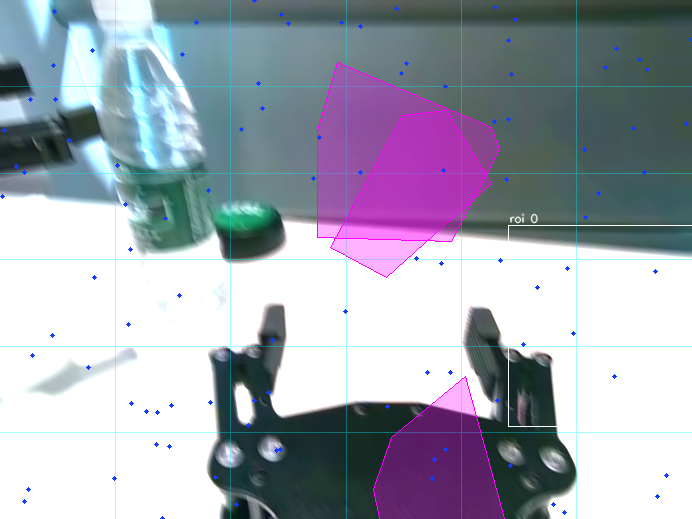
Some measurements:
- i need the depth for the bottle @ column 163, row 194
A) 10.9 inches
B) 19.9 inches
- A)
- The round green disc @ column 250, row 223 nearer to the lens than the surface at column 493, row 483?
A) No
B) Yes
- A)
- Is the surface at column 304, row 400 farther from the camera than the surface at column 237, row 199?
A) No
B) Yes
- A)
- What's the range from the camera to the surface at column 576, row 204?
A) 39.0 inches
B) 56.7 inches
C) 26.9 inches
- A)
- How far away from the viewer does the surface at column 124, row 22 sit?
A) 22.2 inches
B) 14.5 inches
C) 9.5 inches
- C)
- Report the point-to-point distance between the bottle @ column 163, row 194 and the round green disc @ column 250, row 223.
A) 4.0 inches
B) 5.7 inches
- B)
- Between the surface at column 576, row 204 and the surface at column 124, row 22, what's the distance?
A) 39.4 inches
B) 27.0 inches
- A)
